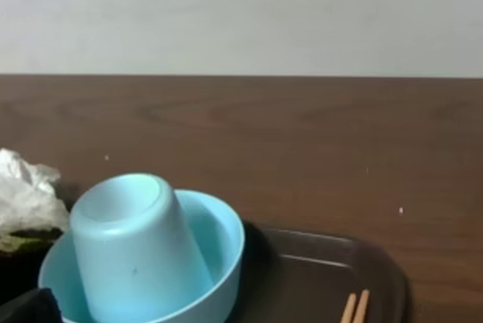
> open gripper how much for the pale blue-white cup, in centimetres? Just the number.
6
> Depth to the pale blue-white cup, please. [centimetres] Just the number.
26
